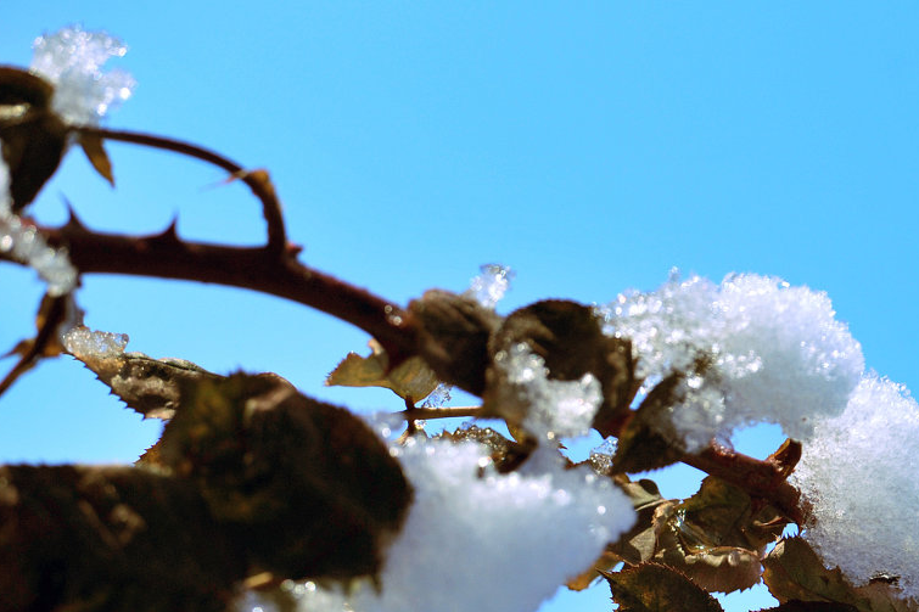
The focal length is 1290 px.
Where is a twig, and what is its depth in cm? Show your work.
Position in the image: (220, 162)
Opposite edges: (82, 125), (283, 213)
Size in pixels = √((283 - 82)² + (213 - 125)²) = 219 px
Physical size ≈ 2.8 cm
Distance from the camera = focal length × physical size / size in pixels = 1290 × 2.8 / 219 = 16.5 cm
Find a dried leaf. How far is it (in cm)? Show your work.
Position in the image: (286, 476)
Opposite edges: (178, 406), (385, 540)
Size in pixels = √((385 - 178)² + (540 - 406)²) = 247 px
Physical size ≈ 3.1 cm
Distance from the camera = focal length × physical size / size in pixels = 1290 × 3.1 / 247 = 16.2 cm
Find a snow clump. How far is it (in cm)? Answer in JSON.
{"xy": [421, 588], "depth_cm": 16.5}
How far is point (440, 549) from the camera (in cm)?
16.6
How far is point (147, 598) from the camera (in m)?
0.16
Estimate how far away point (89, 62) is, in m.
0.17
